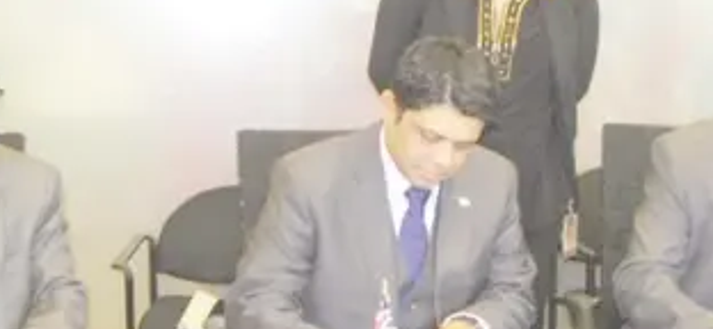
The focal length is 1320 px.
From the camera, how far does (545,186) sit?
129 inches

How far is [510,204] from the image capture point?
2.49 metres

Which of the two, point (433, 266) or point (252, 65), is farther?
point (252, 65)

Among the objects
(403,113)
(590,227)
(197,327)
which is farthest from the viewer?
(590,227)

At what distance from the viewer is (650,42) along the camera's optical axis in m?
4.34

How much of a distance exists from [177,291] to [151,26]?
0.87 metres

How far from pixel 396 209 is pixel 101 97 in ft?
6.57

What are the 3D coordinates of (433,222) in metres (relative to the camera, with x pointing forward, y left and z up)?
(2.43, -0.14, -0.11)

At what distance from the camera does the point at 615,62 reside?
14.2ft

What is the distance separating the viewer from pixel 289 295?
2.37m

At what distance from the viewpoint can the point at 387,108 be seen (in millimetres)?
2400

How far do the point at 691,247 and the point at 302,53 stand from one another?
6.54 ft

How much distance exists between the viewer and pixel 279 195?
2.42 meters

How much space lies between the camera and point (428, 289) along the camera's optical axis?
241 cm

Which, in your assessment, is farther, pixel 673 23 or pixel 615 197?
pixel 673 23

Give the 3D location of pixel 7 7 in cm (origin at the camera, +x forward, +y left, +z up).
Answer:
(408, 106, 48)

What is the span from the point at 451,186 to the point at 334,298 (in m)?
0.30

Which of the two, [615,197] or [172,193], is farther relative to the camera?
[172,193]

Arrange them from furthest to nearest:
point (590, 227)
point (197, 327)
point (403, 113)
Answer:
1. point (590, 227)
2. point (197, 327)
3. point (403, 113)

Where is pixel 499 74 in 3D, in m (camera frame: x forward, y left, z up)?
(3.20, -0.35, 0.22)

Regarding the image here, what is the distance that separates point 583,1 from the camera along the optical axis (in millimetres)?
3241

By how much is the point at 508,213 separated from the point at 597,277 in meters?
1.21

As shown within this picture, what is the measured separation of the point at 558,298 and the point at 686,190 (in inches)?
29.8
